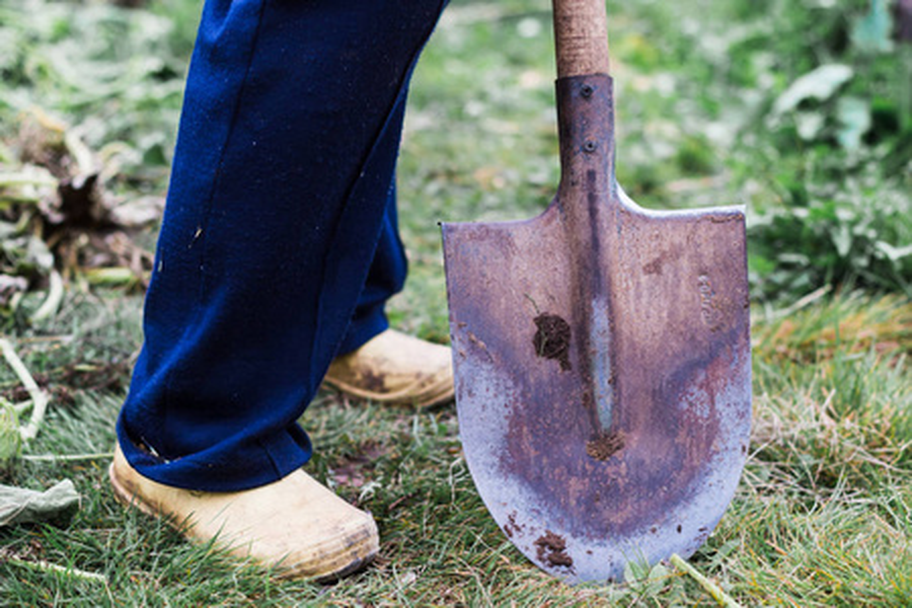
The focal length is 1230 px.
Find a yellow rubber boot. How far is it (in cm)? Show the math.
Pixel: (262, 521)
Edges: (112, 485), (377, 548)
Apparent size = sqrt((377 - 112)**2 + (548 - 485)**2) = 272 px
Actual size ~ 20.2 cm
Depth = focal length * actual size / apparent size = 1230 * 20.2 / 272 = 91.3 cm
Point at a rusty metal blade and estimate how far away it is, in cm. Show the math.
Pixel: (600, 363)
Edges: (584, 80), (613, 578)
Apparent size = sqrt((613 - 584)**2 + (578 - 80)**2) = 499 px
Actual size ~ 37.4 cm
Depth = focal length * actual size / apparent size = 1230 * 37.4 / 499 = 92.2 cm
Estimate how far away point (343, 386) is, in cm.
118.7
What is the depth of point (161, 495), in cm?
93.1
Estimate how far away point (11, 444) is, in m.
0.968
